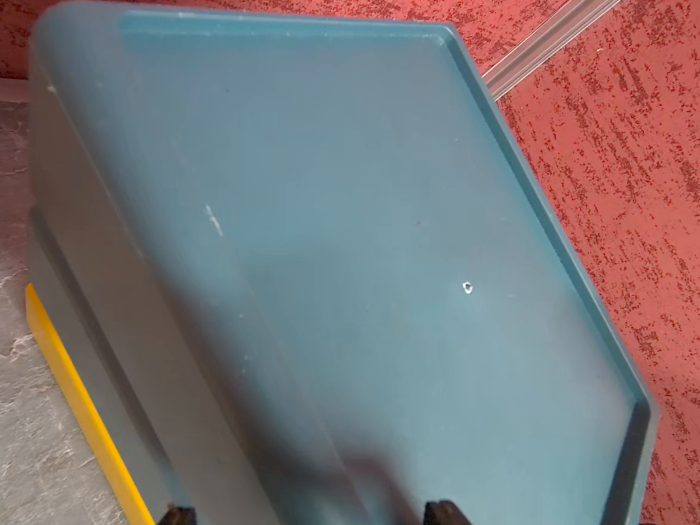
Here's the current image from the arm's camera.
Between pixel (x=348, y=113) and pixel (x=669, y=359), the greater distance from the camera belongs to pixel (x=669, y=359).
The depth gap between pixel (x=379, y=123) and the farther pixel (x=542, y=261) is 4 centimetres.
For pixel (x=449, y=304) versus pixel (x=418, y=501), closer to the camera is pixel (x=418, y=501).
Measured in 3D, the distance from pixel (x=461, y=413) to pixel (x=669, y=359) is 62 centimetres.
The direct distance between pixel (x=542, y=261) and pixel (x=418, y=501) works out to 13 centimetres.
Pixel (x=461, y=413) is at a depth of 12 centimetres.
